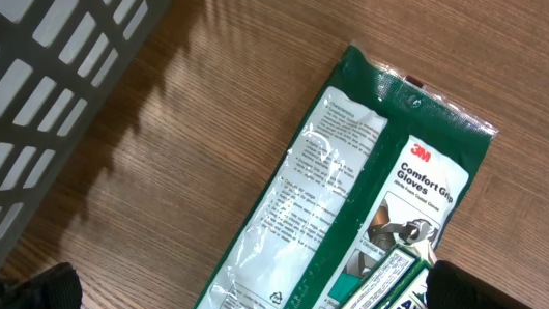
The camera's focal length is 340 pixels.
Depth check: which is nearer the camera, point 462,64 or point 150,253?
point 150,253

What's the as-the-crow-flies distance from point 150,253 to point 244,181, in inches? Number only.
3.4

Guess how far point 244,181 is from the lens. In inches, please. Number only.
10.0

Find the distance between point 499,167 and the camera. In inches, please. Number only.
10.9

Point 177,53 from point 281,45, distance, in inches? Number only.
3.2

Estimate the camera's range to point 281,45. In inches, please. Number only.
10.7

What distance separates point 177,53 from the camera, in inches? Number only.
10.3

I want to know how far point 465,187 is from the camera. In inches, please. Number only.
10.3

